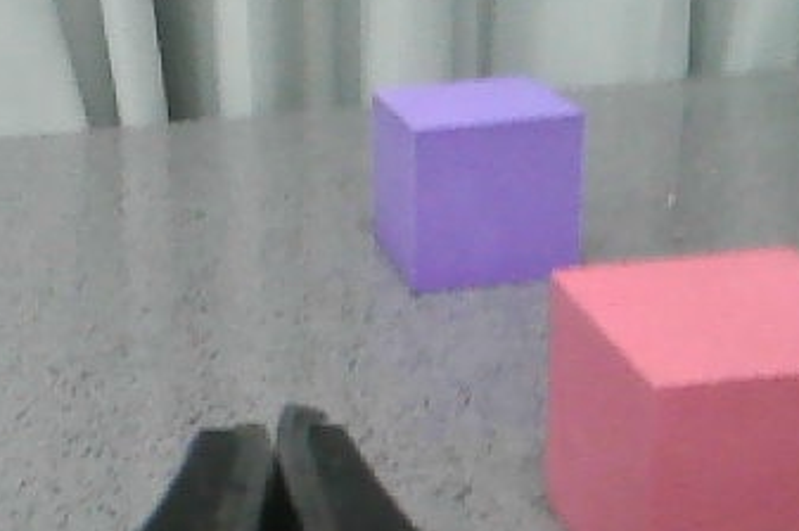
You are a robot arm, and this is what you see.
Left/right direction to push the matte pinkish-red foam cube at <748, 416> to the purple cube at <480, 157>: left.
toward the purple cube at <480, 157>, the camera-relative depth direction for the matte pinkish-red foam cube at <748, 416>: farther
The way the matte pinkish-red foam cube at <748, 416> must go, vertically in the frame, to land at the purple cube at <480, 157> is up.
